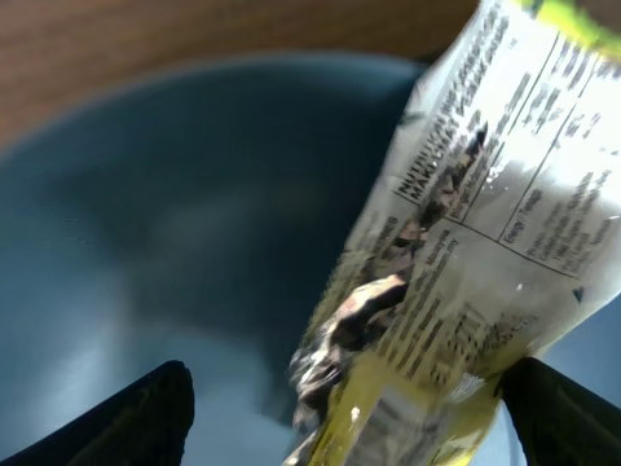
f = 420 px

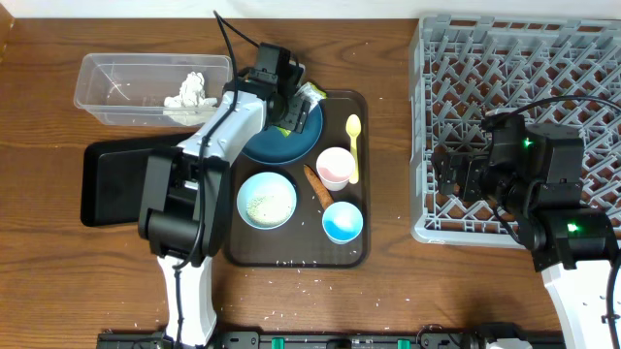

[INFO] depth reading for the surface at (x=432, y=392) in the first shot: 9 cm
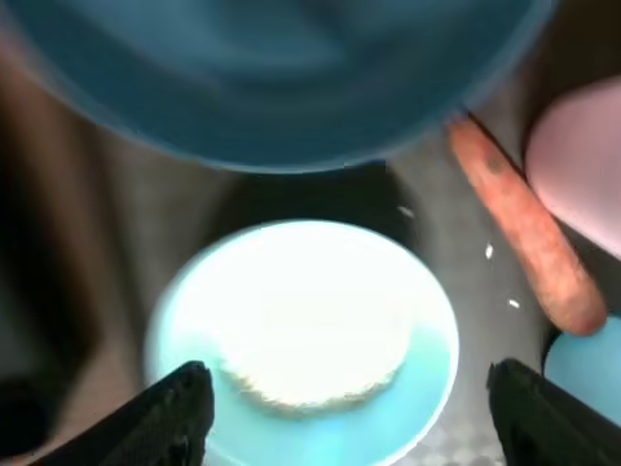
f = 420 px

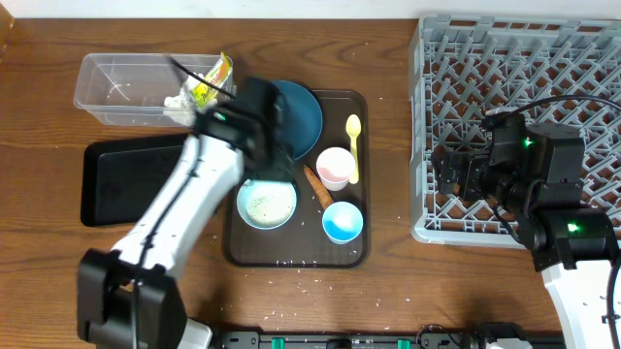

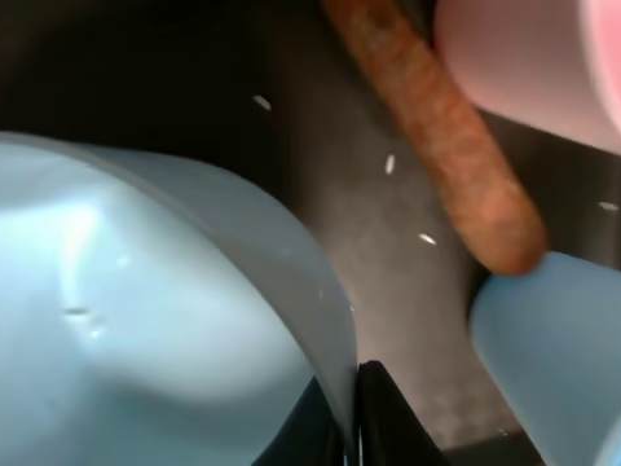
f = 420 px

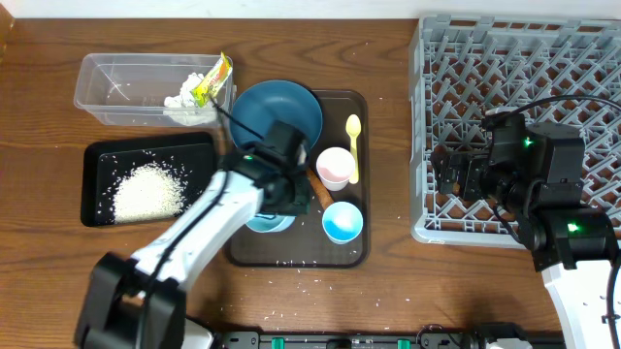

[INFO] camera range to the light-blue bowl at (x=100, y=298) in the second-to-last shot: 14 cm
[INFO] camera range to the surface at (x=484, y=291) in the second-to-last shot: 16 cm
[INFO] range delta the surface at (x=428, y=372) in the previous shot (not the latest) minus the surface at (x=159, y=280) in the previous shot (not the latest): 4 cm
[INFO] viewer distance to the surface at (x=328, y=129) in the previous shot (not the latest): 14 cm
